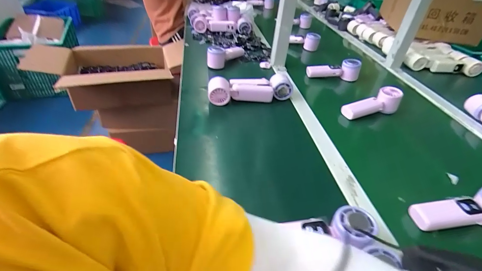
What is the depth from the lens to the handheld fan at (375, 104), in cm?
68.3
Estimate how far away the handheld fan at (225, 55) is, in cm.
88.7
